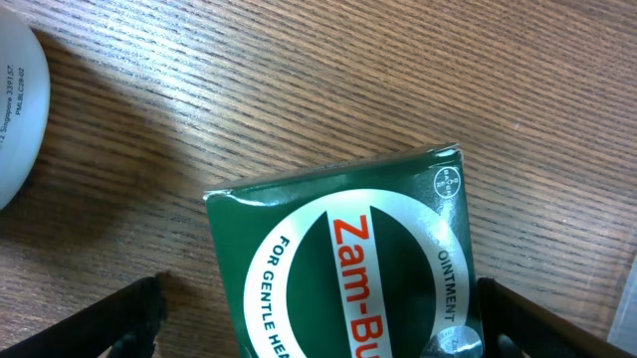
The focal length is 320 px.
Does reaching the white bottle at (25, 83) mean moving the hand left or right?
left
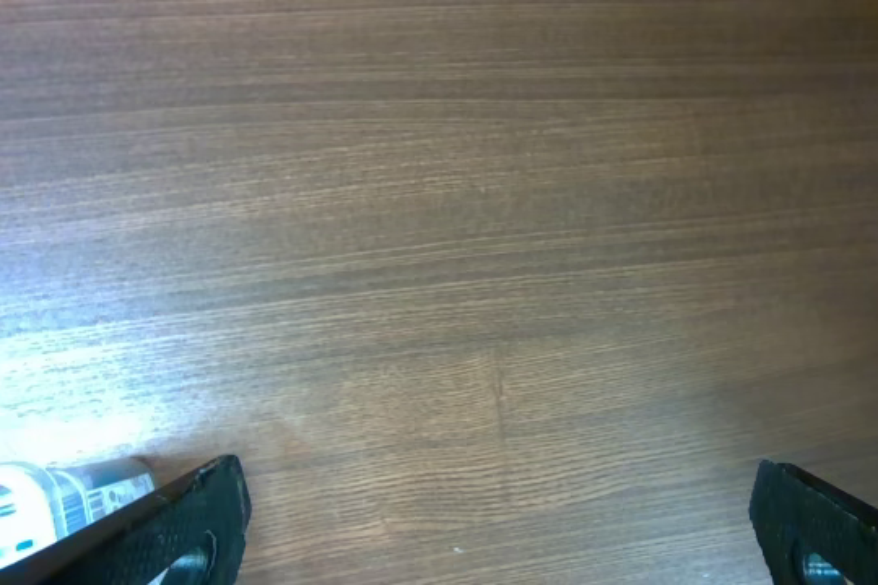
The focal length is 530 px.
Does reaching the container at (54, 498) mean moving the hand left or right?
left
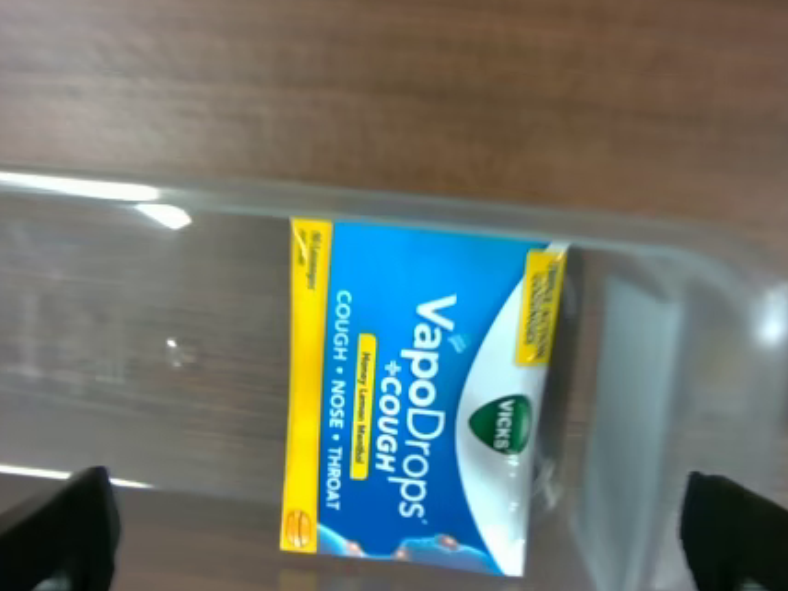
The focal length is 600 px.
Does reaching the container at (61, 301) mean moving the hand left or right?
left
